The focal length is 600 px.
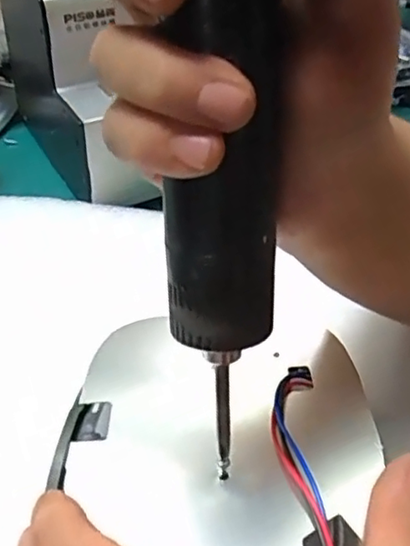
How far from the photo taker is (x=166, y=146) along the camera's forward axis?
156 mm

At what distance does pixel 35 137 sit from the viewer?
20.74 inches

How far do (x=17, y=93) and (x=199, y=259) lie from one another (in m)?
0.419

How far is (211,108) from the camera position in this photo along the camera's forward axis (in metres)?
0.148

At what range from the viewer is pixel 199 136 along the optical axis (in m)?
0.153

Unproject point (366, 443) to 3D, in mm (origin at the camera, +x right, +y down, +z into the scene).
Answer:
(73, 74, 283)

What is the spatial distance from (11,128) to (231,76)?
42.4cm

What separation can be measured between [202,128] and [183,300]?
0.054 metres

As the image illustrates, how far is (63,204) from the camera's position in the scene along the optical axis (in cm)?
41.3

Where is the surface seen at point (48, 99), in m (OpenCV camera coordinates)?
(-0.142, -0.159, 0.530)

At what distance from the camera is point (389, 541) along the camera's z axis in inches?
7.59

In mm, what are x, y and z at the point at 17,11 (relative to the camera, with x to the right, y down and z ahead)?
(-159, -222, 483)

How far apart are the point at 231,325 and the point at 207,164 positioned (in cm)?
5.2

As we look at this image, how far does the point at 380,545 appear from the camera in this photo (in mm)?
193

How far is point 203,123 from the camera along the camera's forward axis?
151 mm

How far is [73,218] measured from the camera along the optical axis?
1.333 ft
